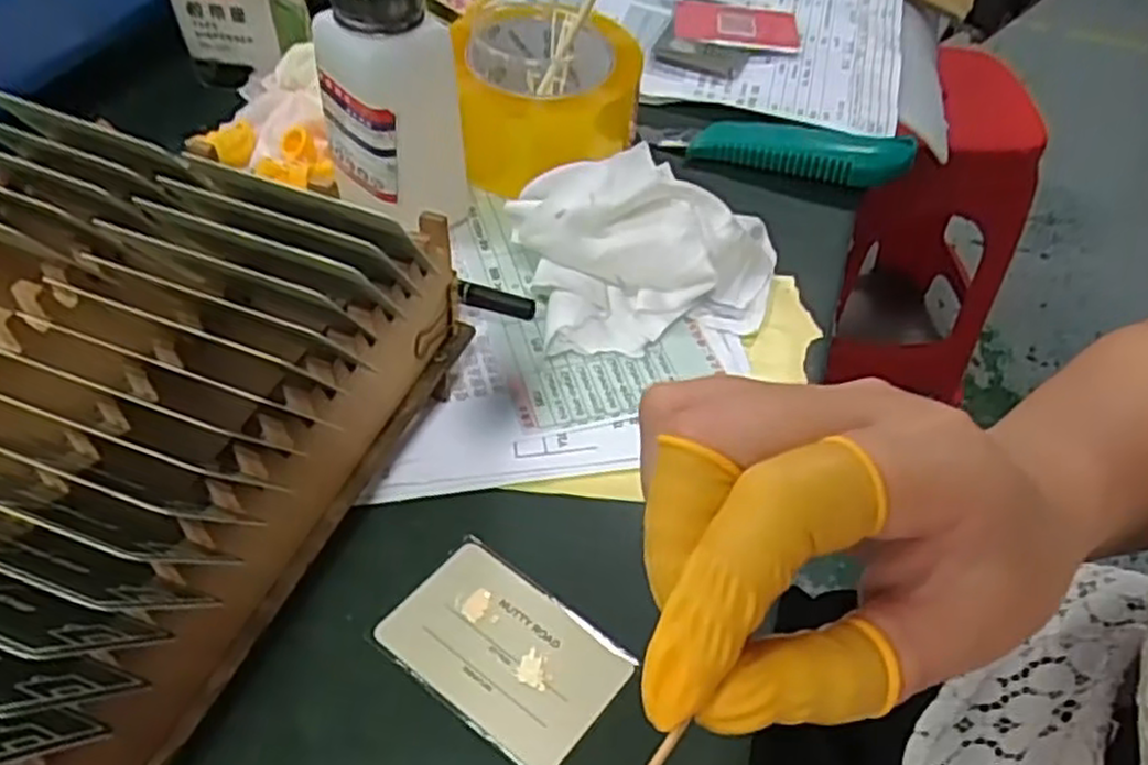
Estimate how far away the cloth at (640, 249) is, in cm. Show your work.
Opposite edges: (515, 242), (771, 242)
Actual size ≈ 12.4 cm
Size in pixels = 771 - 515 = 256 px
Focal length ≈ 840 px
Distance = focal length · actual size / size in pixels = 840 · 12.4 / 256 = 40.7 cm
